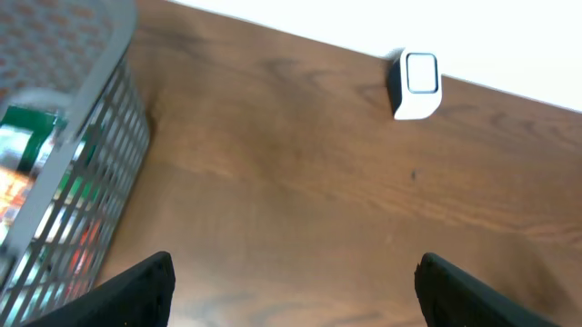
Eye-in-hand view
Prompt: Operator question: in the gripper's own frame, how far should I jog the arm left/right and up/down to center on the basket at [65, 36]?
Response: left 0.272 m, up 0.055 m

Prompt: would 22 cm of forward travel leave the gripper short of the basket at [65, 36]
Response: yes

